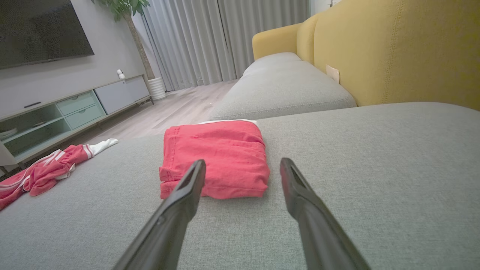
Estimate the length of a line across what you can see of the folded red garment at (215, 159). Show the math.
Actual span ~ 15.5 cm
Endpoints: (162, 162), (266, 157)
Apparent span = sqrt((266 - 162)**2 + (162 - 157)**2) = 104 px
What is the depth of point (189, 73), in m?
3.923
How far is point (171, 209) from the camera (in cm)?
7.3
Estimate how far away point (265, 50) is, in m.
2.672
